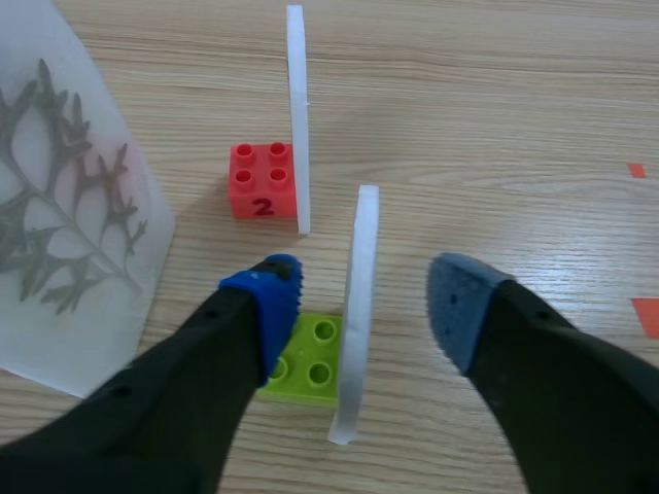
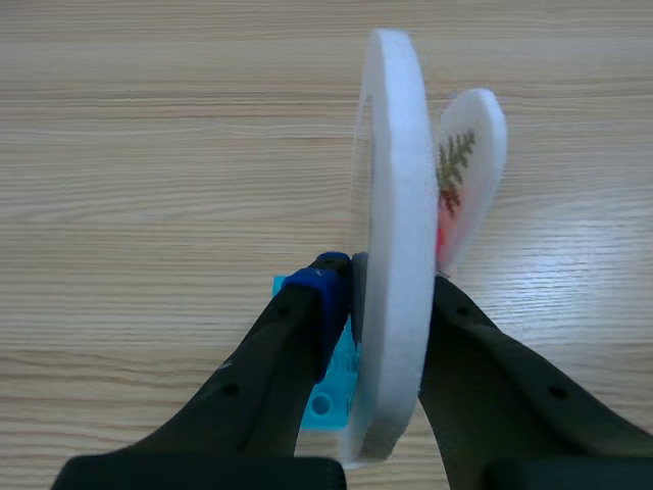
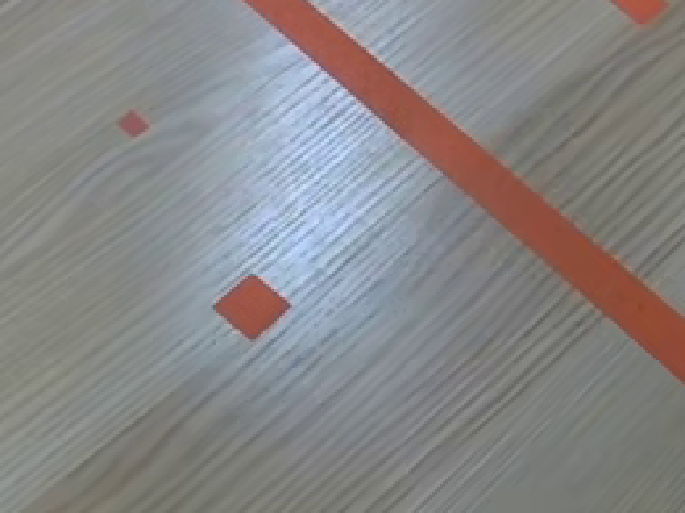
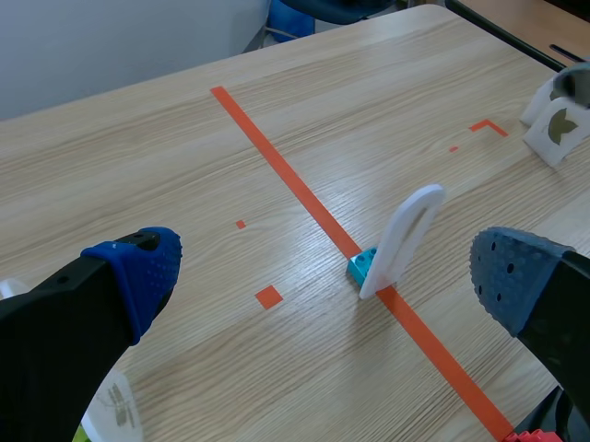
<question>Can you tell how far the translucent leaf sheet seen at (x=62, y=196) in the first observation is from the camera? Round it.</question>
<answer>That's 11 cm.</answer>
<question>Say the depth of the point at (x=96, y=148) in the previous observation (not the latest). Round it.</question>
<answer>About 39 cm from the camera.</answer>
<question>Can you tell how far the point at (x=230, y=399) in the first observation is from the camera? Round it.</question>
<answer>I'd estimate 10 cm.</answer>
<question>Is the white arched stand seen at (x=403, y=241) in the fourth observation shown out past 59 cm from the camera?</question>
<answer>No</answer>
